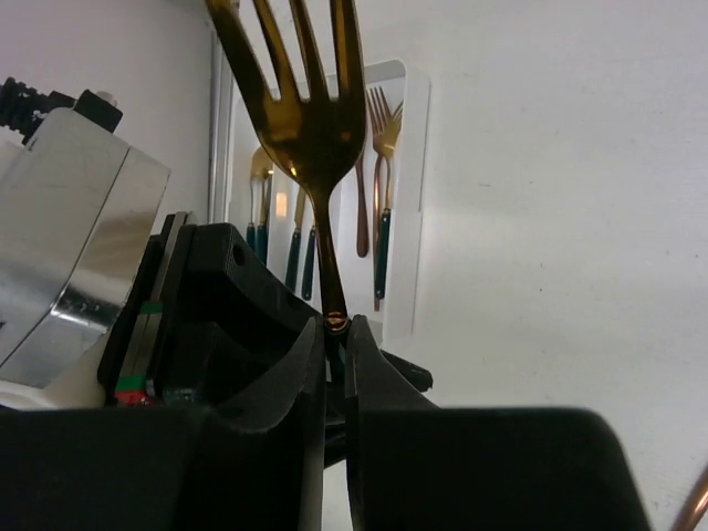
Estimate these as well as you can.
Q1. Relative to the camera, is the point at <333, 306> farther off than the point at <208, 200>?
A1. No

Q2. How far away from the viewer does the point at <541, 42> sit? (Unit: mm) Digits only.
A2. 330

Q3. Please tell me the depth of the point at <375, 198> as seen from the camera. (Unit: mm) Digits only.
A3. 429

